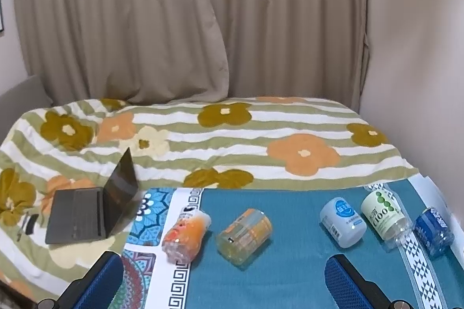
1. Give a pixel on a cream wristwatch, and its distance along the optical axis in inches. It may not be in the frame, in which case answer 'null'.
null
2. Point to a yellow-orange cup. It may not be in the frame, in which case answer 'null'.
[245, 237]
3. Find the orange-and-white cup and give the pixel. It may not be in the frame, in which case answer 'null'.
[187, 235]
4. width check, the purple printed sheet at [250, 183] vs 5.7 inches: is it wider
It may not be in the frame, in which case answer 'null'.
null
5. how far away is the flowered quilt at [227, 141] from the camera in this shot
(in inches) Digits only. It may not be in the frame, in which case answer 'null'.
38.9
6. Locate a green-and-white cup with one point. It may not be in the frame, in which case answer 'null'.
[385, 219]
